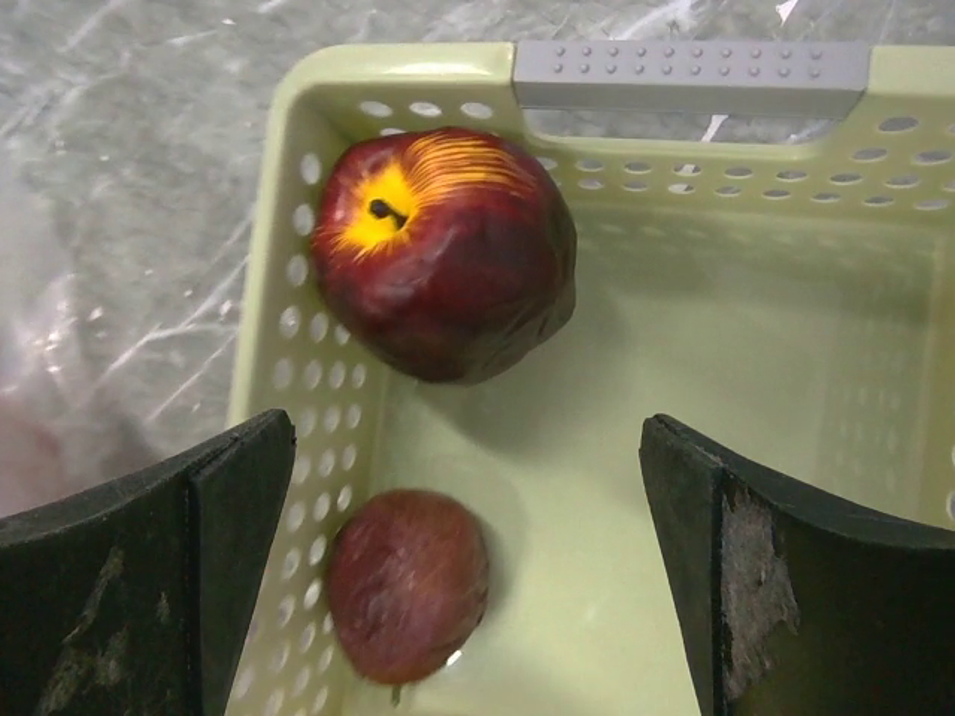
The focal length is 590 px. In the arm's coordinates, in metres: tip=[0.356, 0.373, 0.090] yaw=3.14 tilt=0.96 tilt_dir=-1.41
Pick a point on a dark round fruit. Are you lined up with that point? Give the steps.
Dark round fruit: pixel (406, 582)
Going straight down, the gripper lands at: (524, 410)
Error right in the picture ≈ -0.029 m
Error up in the picture ≈ -0.051 m
Picture right, in the arm's axes = (cos(yaw), sin(yaw)) = (cos(3.14), sin(3.14)) = (-1.000, 0.002)
Picture up, in the arm's axes = (-sin(yaw), cos(yaw)) = (-0.002, -1.000)
Move = error right · picture right + error up · picture up = -0.029 · (-1.000, 0.002) + (-0.051) · (-0.002, -1.000) = (0.029, 0.051) m
Target = tip + move = (0.356, 0.373) + (0.029, 0.051) = (0.385, 0.424) m
Length of the move = √(0.029² + 0.051²) = 0.059 m
Lined up (within 0.02 m)? 0.059 ≥ 0.02, so no
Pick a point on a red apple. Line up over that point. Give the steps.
Red apple: pixel (440, 254)
Going straight down, the gripper lands at: (524, 410)
Error right in the picture ≈ -0.006 m
Error up in the picture ≈ 0.040 m
Picture right, in the arm's axes = (cos(yaw), sin(yaw)) = (cos(3.14), sin(3.14)) = (-1.000, 0.002)
Picture up, in the arm's axes = (-sin(yaw), cos(yaw)) = (-0.002, -1.000)
Move = error right · picture right + error up · picture up = -0.006 · (-1.000, 0.002) + 0.040 · (-0.002, -1.000) = (0.006, -0.040) m
Target = tip + move = (0.356, 0.373) + (0.006, -0.040) = (0.362, 0.333) m
Length of the move = √(0.006² + (-0.040)²) = 0.040 m
Lined up before moving (within 0.02 m)? 0.040 ≥ 0.02, so no
